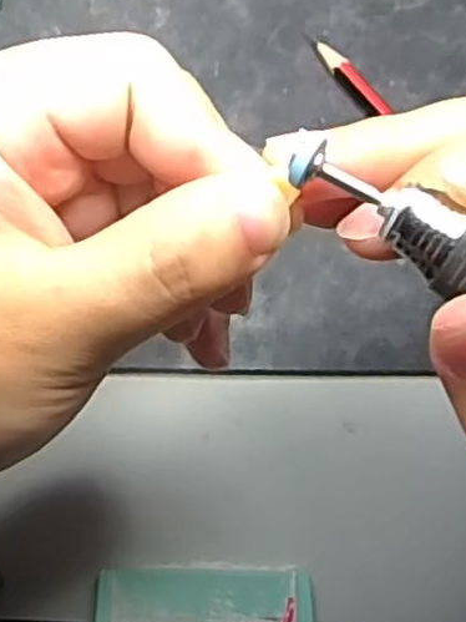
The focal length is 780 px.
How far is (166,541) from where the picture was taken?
0.912 ft

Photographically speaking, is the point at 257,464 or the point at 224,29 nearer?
the point at 257,464

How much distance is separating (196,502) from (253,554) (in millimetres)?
28

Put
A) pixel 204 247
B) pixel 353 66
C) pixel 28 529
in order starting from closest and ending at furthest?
pixel 204 247, pixel 28 529, pixel 353 66

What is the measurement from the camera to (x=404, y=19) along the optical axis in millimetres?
322

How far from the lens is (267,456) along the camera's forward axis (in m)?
0.285

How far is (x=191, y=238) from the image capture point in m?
0.148

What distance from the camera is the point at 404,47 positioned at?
31.9 centimetres

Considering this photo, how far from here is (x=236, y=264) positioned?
0.154 m

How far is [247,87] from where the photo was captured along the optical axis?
1.021ft

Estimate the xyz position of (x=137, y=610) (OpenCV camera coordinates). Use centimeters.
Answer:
(-3.3, 10.5, 26.3)

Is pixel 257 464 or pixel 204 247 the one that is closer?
pixel 204 247

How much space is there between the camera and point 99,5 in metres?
0.315

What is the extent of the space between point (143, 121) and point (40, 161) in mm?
22

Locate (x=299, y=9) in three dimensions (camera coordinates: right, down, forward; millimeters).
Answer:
(25, -115, 320)

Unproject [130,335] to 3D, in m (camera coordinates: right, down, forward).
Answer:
(-0.020, 0.005, 0.153)

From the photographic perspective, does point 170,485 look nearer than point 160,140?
No

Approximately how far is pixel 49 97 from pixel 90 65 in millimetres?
11

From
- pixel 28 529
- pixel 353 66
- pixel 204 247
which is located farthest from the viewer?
pixel 353 66

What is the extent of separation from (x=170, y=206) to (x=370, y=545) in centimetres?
17.0

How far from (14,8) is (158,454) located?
0.181 metres

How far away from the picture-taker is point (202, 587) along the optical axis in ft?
0.877
